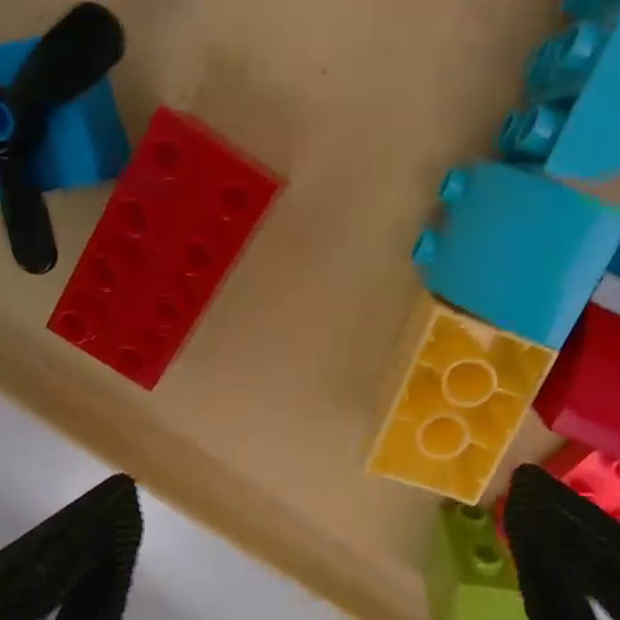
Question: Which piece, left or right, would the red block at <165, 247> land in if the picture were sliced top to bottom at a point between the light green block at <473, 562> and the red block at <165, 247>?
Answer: left

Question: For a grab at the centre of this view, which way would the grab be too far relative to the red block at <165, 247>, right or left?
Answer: right

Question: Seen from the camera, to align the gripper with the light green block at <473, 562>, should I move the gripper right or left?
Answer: right

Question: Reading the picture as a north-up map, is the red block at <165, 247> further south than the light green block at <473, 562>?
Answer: no

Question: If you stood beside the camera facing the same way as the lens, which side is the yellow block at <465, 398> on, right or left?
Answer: right

